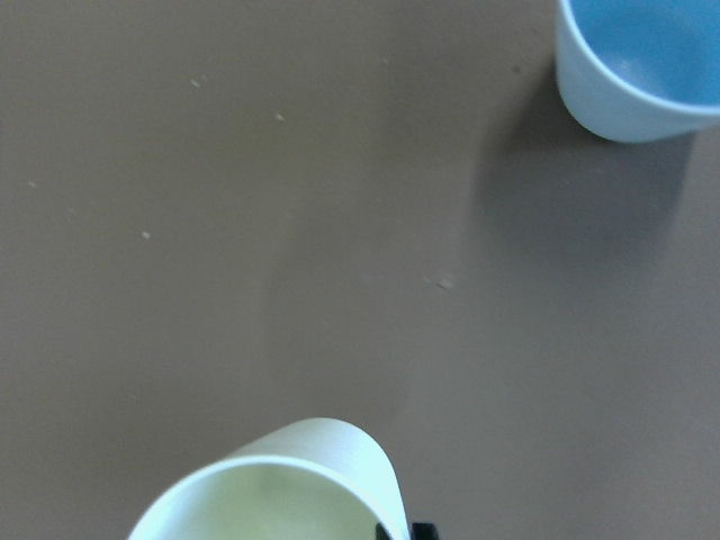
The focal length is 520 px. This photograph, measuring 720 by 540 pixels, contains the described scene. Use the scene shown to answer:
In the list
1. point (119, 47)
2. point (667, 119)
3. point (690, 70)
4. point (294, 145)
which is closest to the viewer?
point (667, 119)

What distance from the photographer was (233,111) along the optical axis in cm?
25.8

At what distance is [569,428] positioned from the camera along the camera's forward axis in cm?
22.3

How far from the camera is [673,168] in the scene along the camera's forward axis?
0.695 ft

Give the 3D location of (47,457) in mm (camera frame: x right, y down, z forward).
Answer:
(-175, 106, 289)

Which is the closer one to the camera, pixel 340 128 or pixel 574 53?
pixel 574 53

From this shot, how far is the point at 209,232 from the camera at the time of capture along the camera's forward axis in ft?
0.862

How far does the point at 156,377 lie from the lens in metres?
0.271

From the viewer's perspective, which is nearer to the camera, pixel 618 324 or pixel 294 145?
pixel 618 324

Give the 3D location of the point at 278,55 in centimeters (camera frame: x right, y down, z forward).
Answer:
(-4.0, -10.3, 25.2)

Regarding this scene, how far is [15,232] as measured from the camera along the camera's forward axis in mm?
292

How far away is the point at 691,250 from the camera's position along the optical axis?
0.211m

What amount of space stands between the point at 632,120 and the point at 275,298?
6.64 inches

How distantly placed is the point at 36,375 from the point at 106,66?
0.569 ft

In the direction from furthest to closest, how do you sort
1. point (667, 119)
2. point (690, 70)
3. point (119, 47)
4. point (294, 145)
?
point (119, 47), point (294, 145), point (690, 70), point (667, 119)

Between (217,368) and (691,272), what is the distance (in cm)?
21.9

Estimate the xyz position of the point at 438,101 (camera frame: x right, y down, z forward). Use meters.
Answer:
(0.035, -0.075, 0.234)

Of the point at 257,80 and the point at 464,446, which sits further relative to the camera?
the point at 257,80

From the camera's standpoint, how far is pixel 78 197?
281mm

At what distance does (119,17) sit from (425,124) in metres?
0.174

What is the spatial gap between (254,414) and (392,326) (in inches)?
3.27

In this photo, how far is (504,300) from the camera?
0.751 feet

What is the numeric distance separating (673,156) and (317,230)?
0.155 metres
